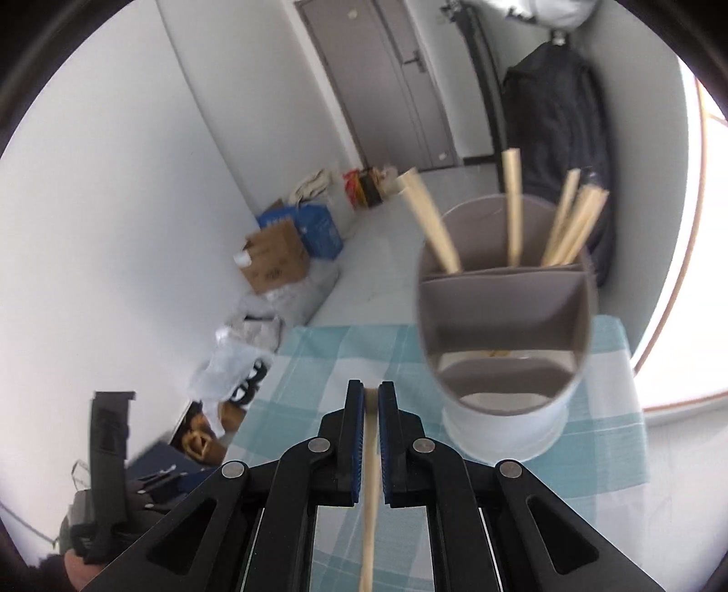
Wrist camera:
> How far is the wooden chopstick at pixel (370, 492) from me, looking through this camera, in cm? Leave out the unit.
11.0
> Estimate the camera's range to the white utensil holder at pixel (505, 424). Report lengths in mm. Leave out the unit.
140
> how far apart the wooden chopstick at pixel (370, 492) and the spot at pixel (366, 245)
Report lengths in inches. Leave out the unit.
56.3
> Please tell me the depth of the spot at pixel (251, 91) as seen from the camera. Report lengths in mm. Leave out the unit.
1123
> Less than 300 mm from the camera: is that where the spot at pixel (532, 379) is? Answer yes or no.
Yes.
